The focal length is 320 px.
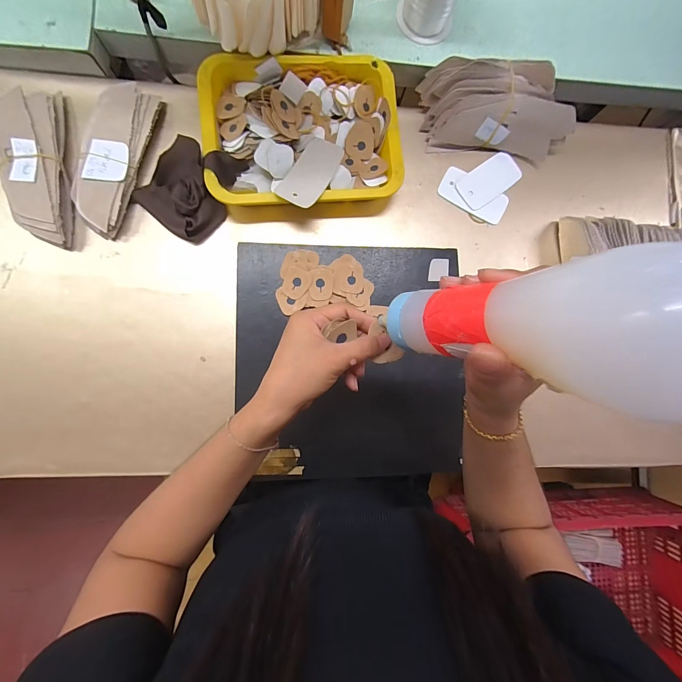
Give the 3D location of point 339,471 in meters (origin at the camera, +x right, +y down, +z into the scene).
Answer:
(-0.002, 0.168, 0.416)

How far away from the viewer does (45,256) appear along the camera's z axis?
41.7 centimetres

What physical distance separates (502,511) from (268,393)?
25.8 centimetres

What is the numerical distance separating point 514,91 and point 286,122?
1.006ft

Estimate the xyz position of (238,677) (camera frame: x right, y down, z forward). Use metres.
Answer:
(-0.053, 0.174, 0.167)

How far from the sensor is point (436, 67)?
1.473ft

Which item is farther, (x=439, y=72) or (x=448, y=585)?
(x=439, y=72)

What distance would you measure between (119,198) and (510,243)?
1.764 ft

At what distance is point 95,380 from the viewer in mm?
413

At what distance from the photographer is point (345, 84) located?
45.2 cm

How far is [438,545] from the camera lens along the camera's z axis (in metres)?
0.25

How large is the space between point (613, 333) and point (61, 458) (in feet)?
1.80

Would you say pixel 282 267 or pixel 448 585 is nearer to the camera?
pixel 448 585

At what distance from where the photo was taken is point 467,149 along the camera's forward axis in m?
0.48

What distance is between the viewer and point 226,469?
0.891ft

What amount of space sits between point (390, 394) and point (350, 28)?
1.648 feet

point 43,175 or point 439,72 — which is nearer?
point 43,175

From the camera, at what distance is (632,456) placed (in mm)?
479

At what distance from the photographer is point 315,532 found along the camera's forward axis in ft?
0.79

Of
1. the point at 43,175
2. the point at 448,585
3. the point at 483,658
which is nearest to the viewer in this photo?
the point at 483,658

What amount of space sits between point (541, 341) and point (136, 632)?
12.02 inches

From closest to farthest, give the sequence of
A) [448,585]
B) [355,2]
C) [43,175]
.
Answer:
[448,585] < [43,175] < [355,2]

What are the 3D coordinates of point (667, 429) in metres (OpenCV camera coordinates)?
(0.481, 0.130, 0.476)
